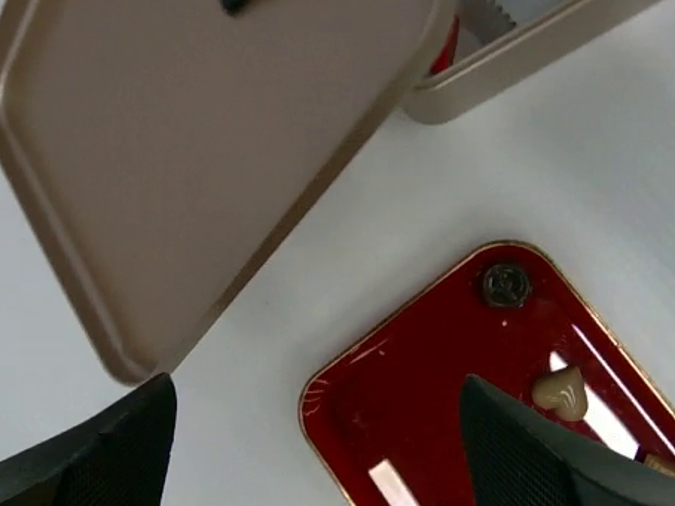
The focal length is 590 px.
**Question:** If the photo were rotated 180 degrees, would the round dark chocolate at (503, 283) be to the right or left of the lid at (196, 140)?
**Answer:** left

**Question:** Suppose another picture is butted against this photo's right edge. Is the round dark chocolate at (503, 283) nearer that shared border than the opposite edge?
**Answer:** yes

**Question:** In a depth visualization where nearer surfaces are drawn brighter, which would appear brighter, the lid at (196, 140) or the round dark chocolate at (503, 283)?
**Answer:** the lid

